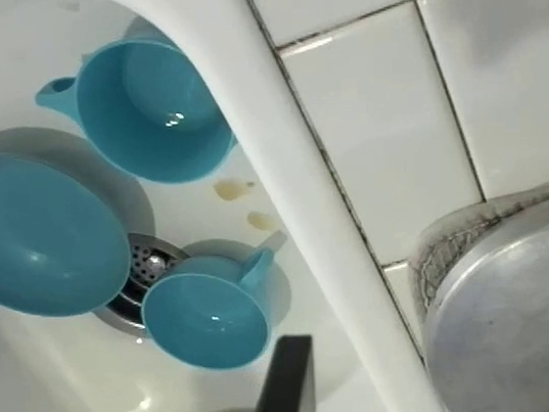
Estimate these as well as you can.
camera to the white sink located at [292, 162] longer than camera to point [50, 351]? no
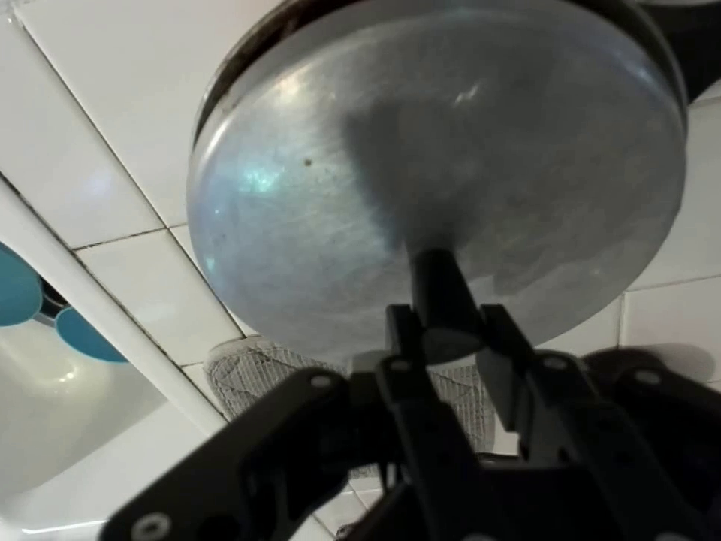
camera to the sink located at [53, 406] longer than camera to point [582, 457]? yes
